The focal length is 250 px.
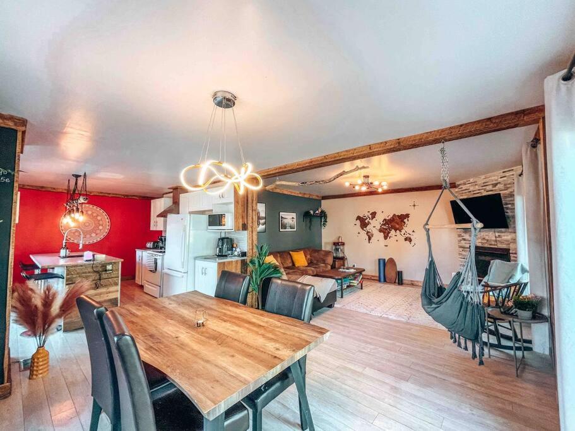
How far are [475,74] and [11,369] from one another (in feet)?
15.7

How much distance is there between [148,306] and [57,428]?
931mm

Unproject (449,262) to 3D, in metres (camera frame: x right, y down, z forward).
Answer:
(3.83, 1.12, 5.89)

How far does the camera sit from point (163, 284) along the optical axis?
5.02 meters

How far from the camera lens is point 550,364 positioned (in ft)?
8.53

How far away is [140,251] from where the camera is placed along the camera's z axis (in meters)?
6.14

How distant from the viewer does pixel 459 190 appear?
5457 millimetres

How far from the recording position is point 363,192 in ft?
23.5

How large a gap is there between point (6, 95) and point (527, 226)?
5.10 metres

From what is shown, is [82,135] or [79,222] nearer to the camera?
[82,135]

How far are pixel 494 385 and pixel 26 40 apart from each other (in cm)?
423

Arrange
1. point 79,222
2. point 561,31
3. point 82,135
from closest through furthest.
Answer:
point 561,31
point 82,135
point 79,222

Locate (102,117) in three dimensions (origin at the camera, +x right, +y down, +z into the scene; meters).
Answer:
(-1.68, -0.89, 2.26)

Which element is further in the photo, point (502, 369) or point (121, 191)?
point (121, 191)

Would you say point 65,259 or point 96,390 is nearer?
point 96,390

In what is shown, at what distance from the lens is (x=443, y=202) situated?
5.94 metres

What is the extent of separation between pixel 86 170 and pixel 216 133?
3.13 m

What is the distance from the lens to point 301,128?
8.30ft

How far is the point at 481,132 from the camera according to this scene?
2.42m

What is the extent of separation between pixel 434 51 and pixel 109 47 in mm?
1844

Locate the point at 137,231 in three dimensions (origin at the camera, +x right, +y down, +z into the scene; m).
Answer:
(-4.23, 0.44, 7.02)

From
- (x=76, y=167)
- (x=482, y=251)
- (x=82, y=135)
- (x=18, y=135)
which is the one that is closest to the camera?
(x=18, y=135)

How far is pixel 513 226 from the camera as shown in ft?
14.1
